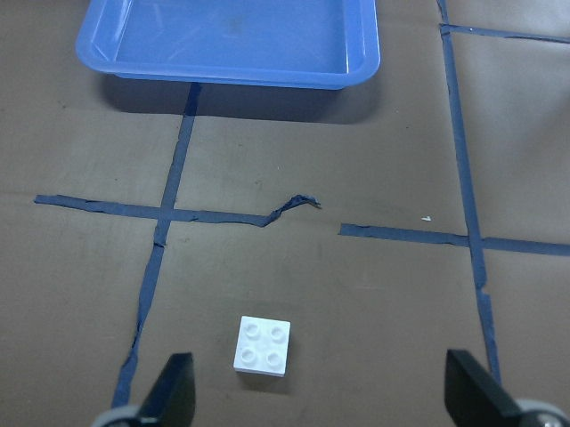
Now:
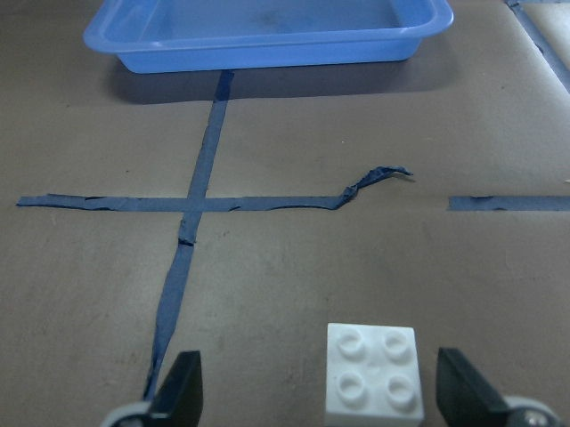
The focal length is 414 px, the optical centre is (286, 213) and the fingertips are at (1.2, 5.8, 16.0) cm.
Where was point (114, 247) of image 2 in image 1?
[109, 244]
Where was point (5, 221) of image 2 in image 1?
[28, 216]
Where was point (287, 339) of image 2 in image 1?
[220, 317]
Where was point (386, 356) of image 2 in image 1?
[271, 338]
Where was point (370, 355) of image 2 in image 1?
[262, 337]
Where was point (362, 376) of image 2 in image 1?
[255, 349]
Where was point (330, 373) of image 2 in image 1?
[238, 345]
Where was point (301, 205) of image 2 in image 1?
[240, 221]
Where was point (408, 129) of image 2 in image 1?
[327, 161]
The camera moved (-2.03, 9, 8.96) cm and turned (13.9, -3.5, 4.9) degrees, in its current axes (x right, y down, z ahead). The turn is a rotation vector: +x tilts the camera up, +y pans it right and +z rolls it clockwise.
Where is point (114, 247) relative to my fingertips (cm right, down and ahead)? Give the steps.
Match in image 1: (109, 244)
Lens distortion: small
With the camera's turn undone = (109, 244) rotated by (-13.9, 3.5, -4.9) degrees = (137, 362)
Disparity in y = 362 − 247 = 115 px
Pixels from centre = 362 − 213 = 149 px
Depth = (focal length × move down − pixels from centre × move ahead) / disparity = (414 × 9 − 149 × 8.96) / 115 = (3726 − 1335.04) / 115 = 2390.96 / 115 = 20.8 cm
Right of the camera = (x − centre x) × depth / focal length = (114 − 286) × 20.8 / 414 = -8.6 cm
Down from the camera = (y − centre y) × depth / focal length = (247 − 213) × 20.8 / 414 = 1.7 cm
From the fingertips = (right, down, depth) − fingertips = (-8.6, 1.7, 20.8) − (1.2, 5.8, 16.0) = (-9.8, -4.1, 4.8) cm
Is that point where the fingertips would close? no
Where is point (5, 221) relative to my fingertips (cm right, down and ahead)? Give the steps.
Match in image 1: (28, 216)
Lens distortion: small
With the camera's turn undone = (28, 216) rotated by (-13.9, 3.5, -4.9) degrees = (59, 338)
Disparity in y = 338 − 221 = 117 px
Pixels from centre = 338 − 213 = 125 px
Depth = (focal length × move down − pixels from centre × move ahead) / disparity = (414 × 9 − 125 × 8.96) / 117 = (3726 − 1120) / 117 = 2606 / 117 = 22.3 cm
Right of the camera = (x − centre x) × depth / focal length = (5 − 286) × 22.3 / 414 = -15.1 cm
Down from the camera = (y − centre y) × depth / focal length = (221 − 213) × 22.3 / 414 = 0.4 cm
From the fingertips = (right, down, depth) − fingertips = (-15.1, 0.4, 22.3) − (1.2, 5.8, 16.0) = (-16.3, -5.4, 6.3) cm
Is that point where the fingertips would close? no
